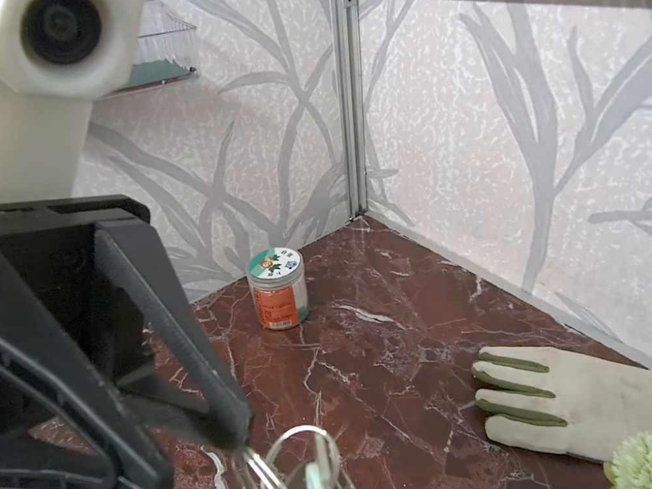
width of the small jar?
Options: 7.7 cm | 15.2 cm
7.7 cm
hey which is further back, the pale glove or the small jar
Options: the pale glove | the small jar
the small jar
